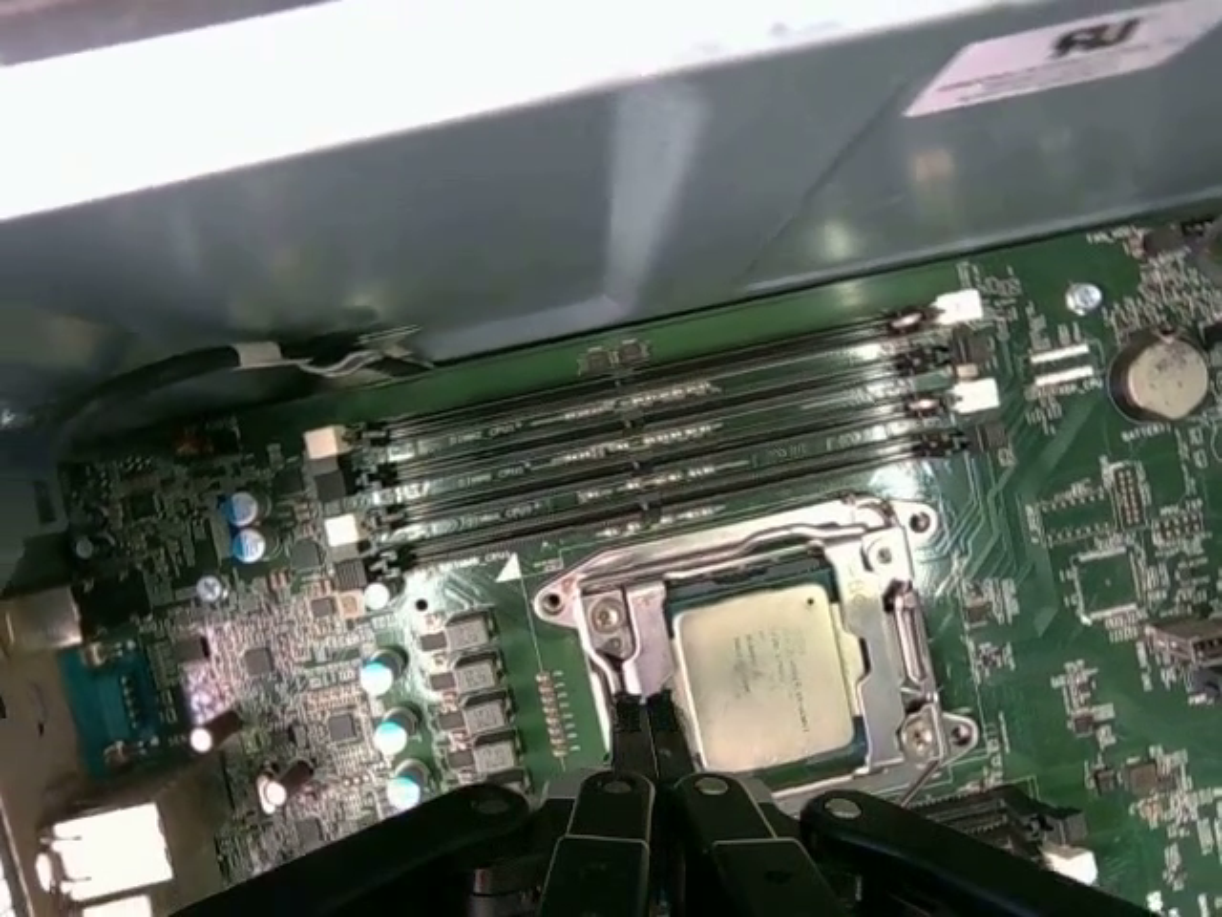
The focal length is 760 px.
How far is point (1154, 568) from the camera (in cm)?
19.5
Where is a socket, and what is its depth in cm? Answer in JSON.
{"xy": [898, 612], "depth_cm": 18.8}
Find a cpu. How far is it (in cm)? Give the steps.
Location: (768, 669)
Edge pixels: (686, 698), (857, 656)
Size in pixels = sqrt((857 - 686)**2 + (698 - 656)**2) = 176 px
Actual size ~ 4.4 cm
Depth = focal length * actual size / size in pixels = 760 * 4.4 / 176 = 19.0 cm
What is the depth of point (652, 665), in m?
0.187
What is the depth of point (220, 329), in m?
0.128
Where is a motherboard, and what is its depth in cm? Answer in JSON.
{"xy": [1108, 554], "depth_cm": 19.5}
